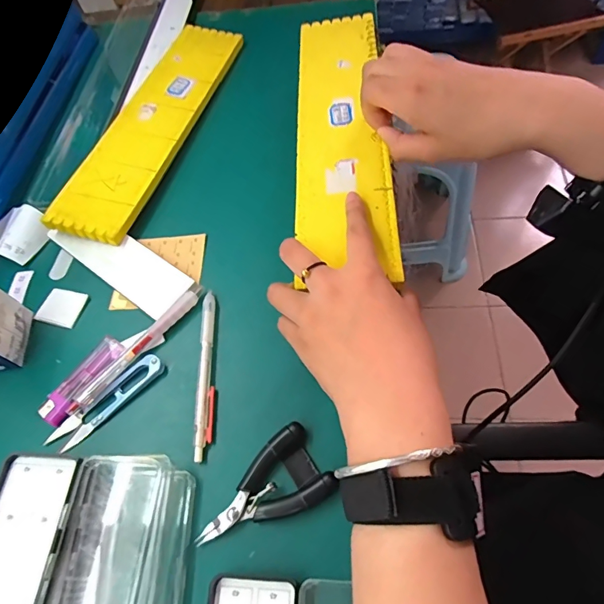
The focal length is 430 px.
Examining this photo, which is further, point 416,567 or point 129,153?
point 129,153

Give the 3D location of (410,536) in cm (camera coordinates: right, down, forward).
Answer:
(4.9, 10.7, 19.6)

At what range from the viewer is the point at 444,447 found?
0.213m

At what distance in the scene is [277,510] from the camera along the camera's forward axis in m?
0.288

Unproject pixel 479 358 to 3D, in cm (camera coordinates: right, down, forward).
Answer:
(47.6, 15.1, 115.4)

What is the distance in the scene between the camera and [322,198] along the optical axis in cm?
36.0

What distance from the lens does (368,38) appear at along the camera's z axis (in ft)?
1.511

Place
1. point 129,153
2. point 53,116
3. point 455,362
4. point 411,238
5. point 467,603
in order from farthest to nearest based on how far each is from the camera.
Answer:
point 411,238 > point 455,362 > point 53,116 > point 129,153 > point 467,603

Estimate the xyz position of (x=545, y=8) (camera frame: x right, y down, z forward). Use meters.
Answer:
(0.821, -0.987, 1.455)

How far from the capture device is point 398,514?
19.8 centimetres

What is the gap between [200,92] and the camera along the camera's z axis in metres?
0.511

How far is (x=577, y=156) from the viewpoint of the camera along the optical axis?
0.994ft

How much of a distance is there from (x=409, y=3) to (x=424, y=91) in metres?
1.562

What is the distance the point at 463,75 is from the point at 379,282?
16.4 centimetres

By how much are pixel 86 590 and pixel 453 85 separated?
41.6 cm

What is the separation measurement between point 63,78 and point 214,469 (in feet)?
1.833

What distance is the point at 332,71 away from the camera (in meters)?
0.444

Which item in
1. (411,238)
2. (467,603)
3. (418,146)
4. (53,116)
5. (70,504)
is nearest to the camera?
(467,603)

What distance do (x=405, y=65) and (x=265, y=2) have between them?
16.58 inches

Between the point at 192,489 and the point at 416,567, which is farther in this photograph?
the point at 192,489

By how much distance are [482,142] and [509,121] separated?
22mm

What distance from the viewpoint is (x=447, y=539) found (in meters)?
0.196

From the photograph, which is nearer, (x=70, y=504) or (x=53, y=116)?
(x=70, y=504)
